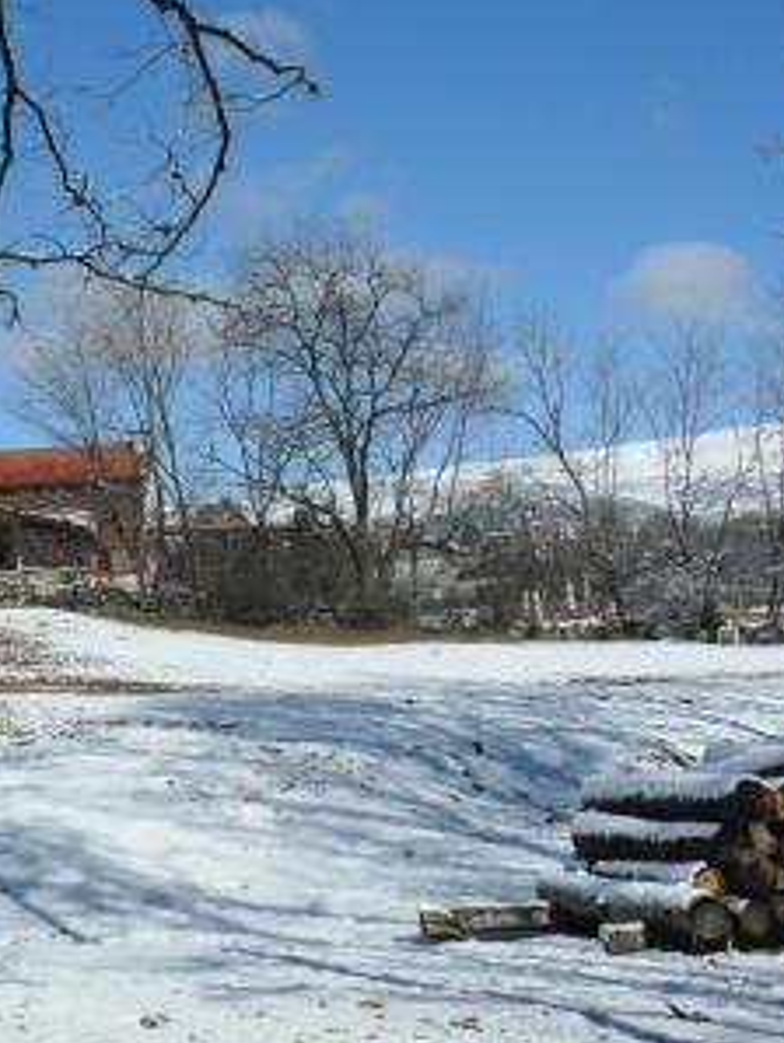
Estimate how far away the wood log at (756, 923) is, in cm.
893.8
